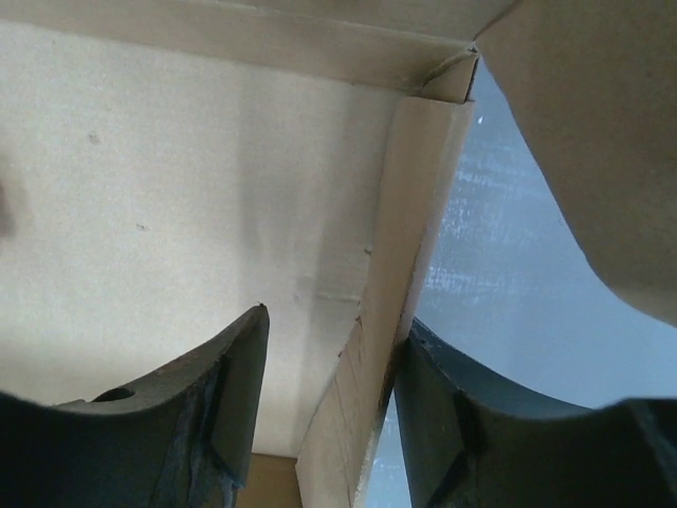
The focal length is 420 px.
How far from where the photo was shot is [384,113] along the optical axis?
16.1 centimetres

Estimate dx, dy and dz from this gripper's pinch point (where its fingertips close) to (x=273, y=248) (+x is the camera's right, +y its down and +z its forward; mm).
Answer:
(-24, -24, 29)

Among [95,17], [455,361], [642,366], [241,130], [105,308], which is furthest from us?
[642,366]

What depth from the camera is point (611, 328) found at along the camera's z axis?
0.208 meters

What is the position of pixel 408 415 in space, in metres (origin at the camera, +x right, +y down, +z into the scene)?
(0.019, 0.042, 0.111)

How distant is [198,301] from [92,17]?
0.365ft

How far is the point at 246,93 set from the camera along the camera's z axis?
15.4 centimetres

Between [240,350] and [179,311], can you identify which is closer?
[240,350]

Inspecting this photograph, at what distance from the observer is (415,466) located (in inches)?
4.04

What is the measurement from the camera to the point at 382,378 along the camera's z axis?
5.07 inches

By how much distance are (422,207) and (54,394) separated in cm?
19.1

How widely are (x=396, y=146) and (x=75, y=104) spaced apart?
0.390 feet

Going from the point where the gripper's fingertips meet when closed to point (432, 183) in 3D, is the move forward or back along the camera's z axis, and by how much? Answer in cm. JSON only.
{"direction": "back", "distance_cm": 3.4}

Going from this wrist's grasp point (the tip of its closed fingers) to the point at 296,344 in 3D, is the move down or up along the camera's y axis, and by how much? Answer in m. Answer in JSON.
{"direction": "down", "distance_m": 0.021}

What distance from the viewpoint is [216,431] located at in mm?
83

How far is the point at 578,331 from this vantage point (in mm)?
208

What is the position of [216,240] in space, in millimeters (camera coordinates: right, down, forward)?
(-52, -7, 175)

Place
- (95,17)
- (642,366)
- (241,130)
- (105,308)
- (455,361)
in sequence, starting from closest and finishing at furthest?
(455,361)
(95,17)
(241,130)
(105,308)
(642,366)

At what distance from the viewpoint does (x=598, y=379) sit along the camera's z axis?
0.709 ft

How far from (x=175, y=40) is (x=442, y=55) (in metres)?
0.088

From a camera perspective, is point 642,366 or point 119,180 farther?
point 642,366

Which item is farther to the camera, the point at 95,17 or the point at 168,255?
the point at 168,255

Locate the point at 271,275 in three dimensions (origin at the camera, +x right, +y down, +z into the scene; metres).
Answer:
(-0.030, 0.008, 0.183)

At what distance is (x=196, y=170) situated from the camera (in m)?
0.163

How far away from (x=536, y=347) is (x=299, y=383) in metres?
0.121

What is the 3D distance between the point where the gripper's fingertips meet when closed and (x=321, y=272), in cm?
3.8

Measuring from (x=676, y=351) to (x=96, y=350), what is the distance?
0.946 ft
